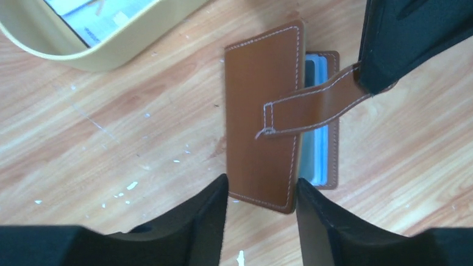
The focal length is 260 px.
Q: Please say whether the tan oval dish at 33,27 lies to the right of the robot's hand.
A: no
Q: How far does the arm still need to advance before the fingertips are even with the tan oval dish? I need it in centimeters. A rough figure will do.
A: 9
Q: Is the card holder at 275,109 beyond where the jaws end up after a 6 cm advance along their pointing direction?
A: no
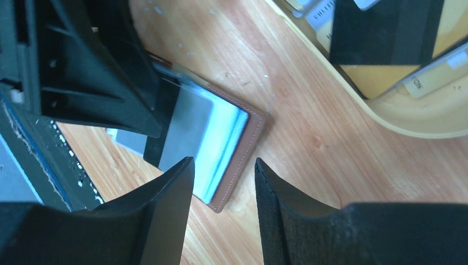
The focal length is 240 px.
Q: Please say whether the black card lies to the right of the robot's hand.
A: yes
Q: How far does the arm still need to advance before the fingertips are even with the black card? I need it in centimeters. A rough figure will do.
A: 5
